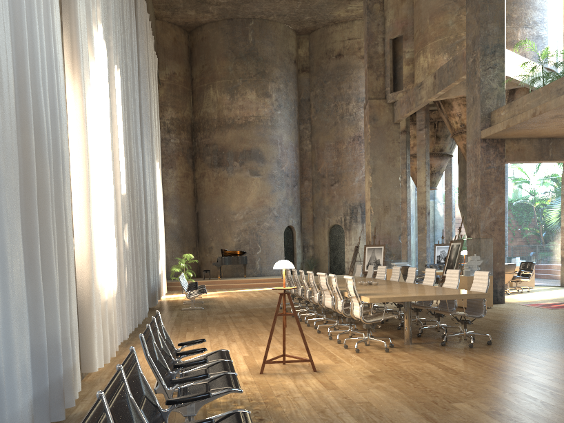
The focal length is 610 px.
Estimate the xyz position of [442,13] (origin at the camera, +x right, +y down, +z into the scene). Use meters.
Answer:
(4.60, -5.59, 18.61)

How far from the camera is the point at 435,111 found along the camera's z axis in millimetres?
22874

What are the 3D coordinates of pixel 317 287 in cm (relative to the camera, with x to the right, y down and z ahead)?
(64, 138, 1093)

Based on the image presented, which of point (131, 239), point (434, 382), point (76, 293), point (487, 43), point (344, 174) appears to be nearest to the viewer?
point (434, 382)

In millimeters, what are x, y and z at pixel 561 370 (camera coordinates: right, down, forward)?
(3016, 1714, 6450)

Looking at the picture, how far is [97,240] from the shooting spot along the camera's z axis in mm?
7045

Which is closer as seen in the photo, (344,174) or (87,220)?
(87,220)

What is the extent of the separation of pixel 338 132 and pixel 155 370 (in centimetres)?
2518

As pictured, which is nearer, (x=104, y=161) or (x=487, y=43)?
(x=104, y=161)

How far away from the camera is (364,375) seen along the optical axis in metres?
6.48

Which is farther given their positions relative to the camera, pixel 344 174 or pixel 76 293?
pixel 344 174

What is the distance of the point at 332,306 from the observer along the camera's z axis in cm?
963

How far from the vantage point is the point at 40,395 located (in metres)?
4.20

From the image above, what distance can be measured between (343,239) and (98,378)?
22.3 metres

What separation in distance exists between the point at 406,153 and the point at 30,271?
19.5 meters

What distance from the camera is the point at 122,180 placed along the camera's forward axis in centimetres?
997

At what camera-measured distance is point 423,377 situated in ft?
20.6

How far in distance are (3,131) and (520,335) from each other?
25.8 feet

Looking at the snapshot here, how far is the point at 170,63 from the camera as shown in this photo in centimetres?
2777

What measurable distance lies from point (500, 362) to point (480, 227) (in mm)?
7860

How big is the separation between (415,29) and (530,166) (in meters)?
8.27

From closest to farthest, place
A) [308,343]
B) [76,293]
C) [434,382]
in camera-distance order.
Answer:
[434,382] → [76,293] → [308,343]

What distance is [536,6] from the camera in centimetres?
1804
